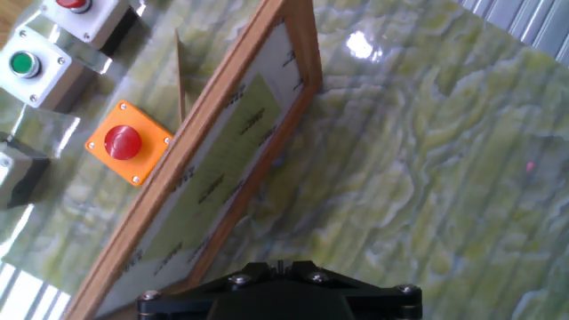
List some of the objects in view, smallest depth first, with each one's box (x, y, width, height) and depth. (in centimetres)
- wooden picture frame: [65, 0, 258, 319]; 25.6 cm
- orange box red button: [84, 100, 88, 86]; 46.9 cm

